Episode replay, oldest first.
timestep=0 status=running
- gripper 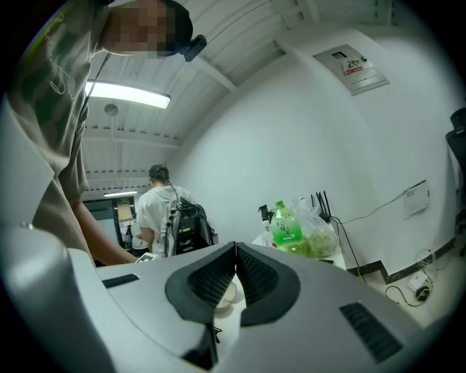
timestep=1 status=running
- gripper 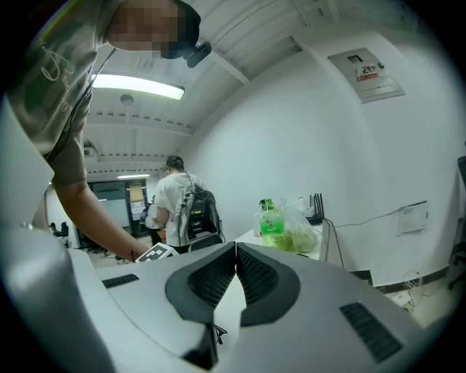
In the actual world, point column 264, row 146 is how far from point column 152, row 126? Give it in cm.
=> It comes to 230 centimeters.
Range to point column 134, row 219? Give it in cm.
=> Depth: 371 centimeters.
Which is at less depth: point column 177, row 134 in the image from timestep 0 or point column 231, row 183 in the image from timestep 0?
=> The closer one is point column 231, row 183 in the image from timestep 0.
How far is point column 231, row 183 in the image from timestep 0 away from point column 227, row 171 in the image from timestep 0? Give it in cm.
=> I get 17 centimeters.
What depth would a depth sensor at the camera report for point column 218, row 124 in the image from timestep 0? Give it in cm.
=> 161 centimeters from the camera.
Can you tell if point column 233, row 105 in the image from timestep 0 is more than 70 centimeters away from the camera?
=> yes
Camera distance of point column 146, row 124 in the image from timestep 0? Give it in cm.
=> It's 167 centimeters away.
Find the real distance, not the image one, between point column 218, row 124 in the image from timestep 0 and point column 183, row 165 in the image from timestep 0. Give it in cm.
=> I get 123 centimeters.
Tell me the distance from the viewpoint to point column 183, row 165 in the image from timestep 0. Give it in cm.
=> Its depth is about 232 centimeters.
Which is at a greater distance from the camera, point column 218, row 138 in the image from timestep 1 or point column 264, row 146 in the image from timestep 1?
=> Point column 218, row 138 in the image from timestep 1 is farther.
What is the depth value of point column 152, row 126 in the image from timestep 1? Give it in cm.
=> I'd say 188 centimeters.
